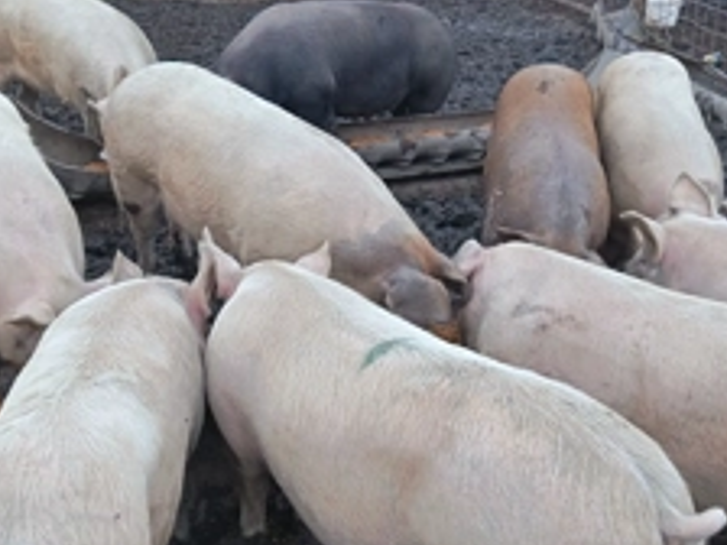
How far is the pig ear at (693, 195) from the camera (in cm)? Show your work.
Endpoints: (669, 203), (718, 203)
Actual size ≈ 14.2 cm
Size in pixels = 718 - 669 = 49 px
Focal length ≈ 900 px
Distance from the camera = focal length · actual size / size in pixels = 900 · 14.2 / 49 = 260.8 cm
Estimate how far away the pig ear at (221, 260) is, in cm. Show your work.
Endpoints: (206, 227), (230, 296)
Actual size ≈ 18.1 cm
Size in pixels = √((230 - 206)² + (296 - 227)²) = 73 px
Distance from the camera = focal length · actual size / size in pixels = 900 · 18.1 / 73 = 223.2 cm
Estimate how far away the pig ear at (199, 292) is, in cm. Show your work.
Endpoints: (202, 239), (202, 334)
Actual size ≈ 23.2 cm
Size in pixels = 334 - 239 = 95 px
Distance from the camera = focal length · actual size / size in pixels = 900 · 23.2 / 95 = 219.8 cm
